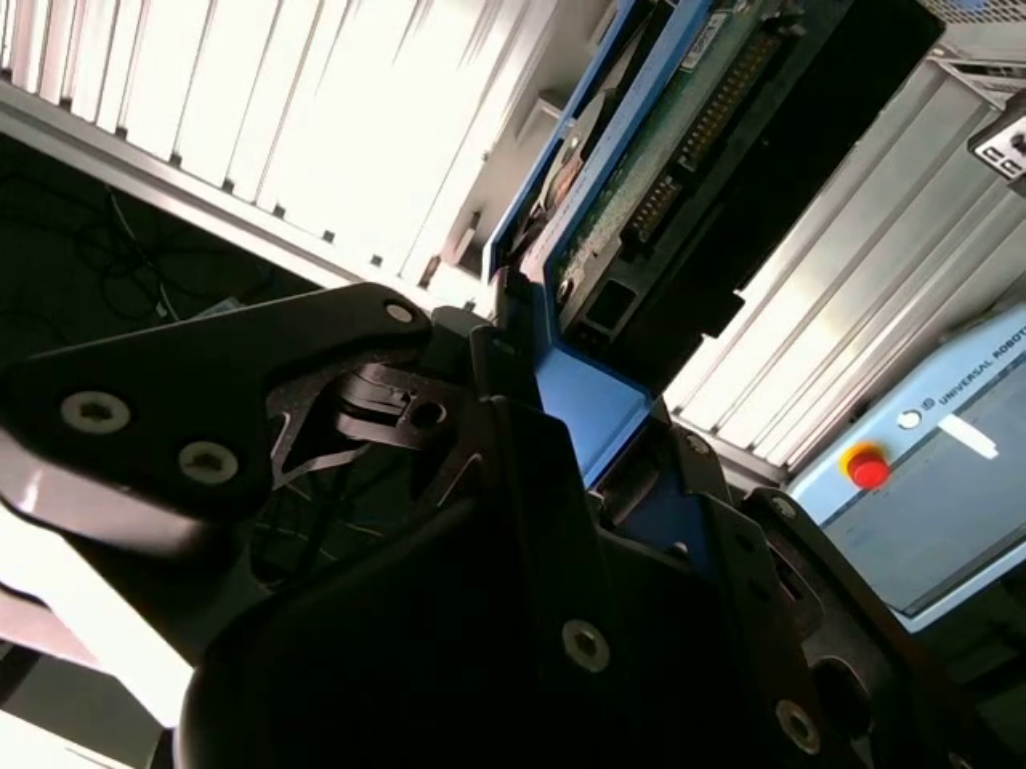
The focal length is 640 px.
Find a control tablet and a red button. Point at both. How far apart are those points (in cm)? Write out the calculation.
Control tablet: at (946, 497), depth ~ 53.6 cm
Red button: at (866, 468), depth ~ 50.1 cm
Offset across the image ~ 9.4 cm
Depth offset = 53.6 - 50.1 = 3.5 cm
Distance = sqrt(offset across the image**2 + depth offset**2) = sqrt(9.4**2 + 3.5**2) = 10.0 cm
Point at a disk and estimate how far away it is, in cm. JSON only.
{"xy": [683, 136], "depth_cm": 11.6}
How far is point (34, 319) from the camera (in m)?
1.44
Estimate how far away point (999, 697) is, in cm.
192.7
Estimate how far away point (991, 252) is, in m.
0.47
